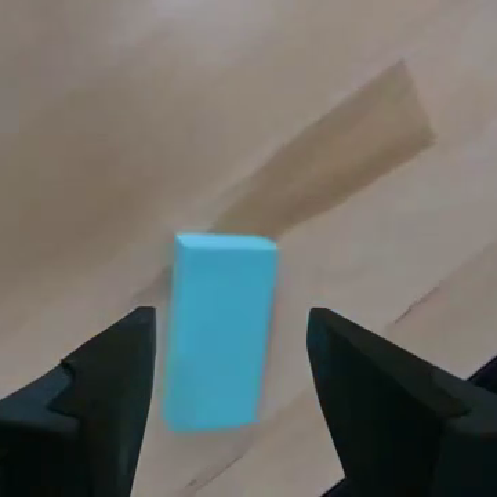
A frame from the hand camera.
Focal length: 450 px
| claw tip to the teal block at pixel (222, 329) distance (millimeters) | 28 |
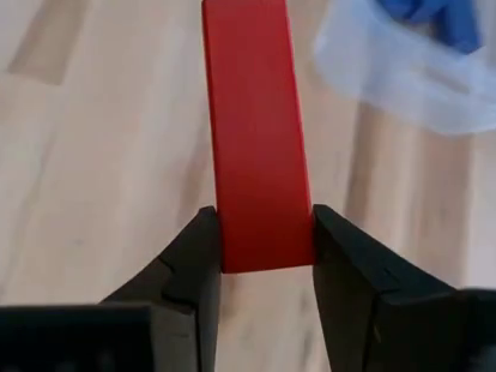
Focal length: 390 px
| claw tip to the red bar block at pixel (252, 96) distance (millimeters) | 35 |
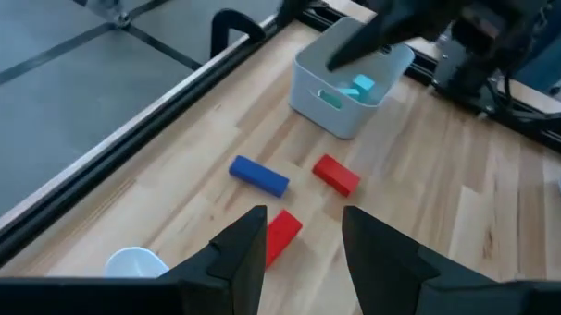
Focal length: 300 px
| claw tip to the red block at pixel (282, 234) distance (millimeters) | 225 |
